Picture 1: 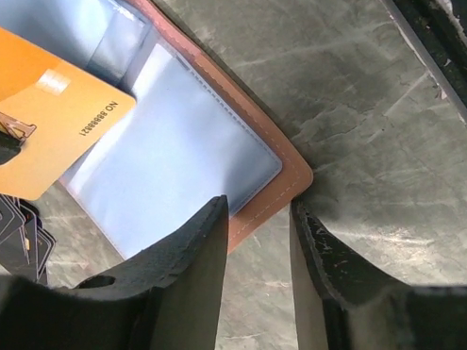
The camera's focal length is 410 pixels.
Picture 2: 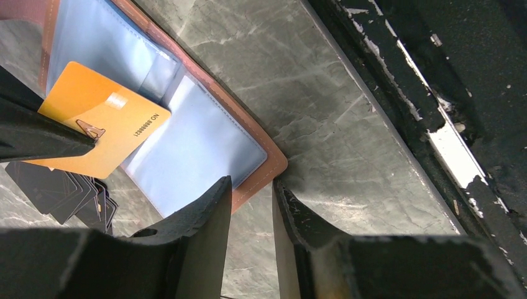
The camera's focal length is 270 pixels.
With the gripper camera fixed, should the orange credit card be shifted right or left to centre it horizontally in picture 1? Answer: right
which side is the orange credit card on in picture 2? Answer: left
